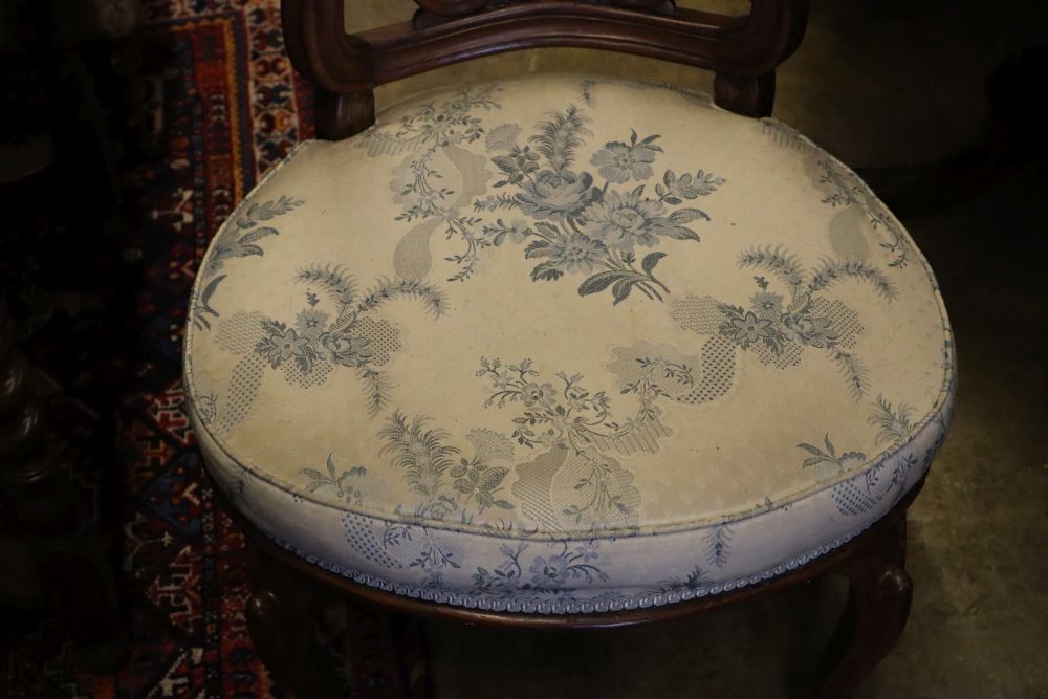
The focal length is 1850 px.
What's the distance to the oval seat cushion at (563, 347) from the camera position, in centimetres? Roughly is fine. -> 114 centimetres
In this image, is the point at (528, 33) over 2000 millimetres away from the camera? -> No
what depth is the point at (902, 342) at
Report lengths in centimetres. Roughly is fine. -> 114 centimetres
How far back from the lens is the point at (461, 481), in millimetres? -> 1084 millimetres
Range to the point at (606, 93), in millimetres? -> 1280 millimetres
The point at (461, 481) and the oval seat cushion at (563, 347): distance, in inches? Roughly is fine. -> 4 inches
